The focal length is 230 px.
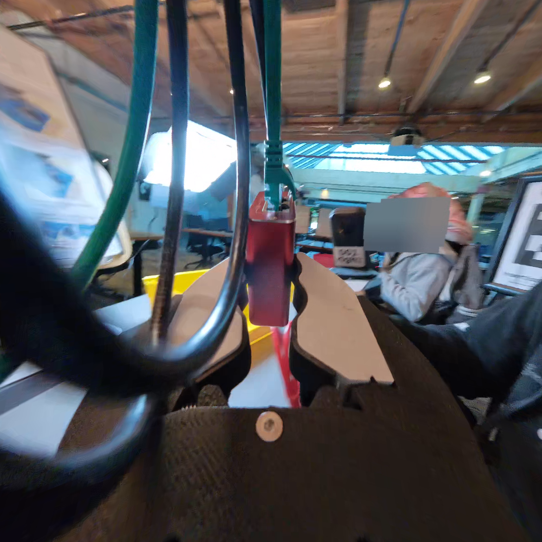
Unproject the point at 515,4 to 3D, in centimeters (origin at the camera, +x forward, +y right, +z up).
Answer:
(229.7, 247.4, 269.7)

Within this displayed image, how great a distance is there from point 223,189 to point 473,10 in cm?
339.5

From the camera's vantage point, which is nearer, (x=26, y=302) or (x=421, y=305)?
(x=26, y=302)

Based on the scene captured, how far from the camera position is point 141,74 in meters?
0.067

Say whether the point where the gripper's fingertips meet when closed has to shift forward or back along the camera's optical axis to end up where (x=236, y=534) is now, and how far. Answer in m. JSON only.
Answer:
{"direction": "back", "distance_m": 0.107}

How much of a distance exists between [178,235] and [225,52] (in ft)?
15.447

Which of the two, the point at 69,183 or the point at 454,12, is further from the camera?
the point at 454,12

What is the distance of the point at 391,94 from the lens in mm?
3924

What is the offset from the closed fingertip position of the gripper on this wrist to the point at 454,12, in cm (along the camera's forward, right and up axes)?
(230.0, 197.4, 277.2)

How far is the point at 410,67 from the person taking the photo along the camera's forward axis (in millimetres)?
3298

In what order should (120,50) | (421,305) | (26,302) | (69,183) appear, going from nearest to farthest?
(26,302) < (69,183) < (421,305) < (120,50)

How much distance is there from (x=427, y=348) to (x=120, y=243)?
0.630 metres

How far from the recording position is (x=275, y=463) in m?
0.044

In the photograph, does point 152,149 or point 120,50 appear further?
point 120,50

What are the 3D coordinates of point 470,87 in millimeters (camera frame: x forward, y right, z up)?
(3484, 3051, 2809)

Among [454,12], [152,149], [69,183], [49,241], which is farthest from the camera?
[454,12]

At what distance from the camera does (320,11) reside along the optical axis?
2.638 metres

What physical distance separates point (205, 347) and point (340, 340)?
0.141 feet

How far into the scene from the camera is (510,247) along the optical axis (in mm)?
599

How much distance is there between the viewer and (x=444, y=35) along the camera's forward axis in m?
2.734

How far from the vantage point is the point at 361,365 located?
0.067m

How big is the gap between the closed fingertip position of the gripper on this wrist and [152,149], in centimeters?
60.4

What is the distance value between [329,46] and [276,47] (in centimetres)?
432.3

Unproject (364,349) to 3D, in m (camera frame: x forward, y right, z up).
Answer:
(0.072, 0.029, -0.025)

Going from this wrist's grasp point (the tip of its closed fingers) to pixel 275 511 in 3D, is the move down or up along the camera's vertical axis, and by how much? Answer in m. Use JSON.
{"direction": "down", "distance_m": 0.050}

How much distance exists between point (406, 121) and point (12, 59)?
5.435m

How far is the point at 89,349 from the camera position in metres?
0.045
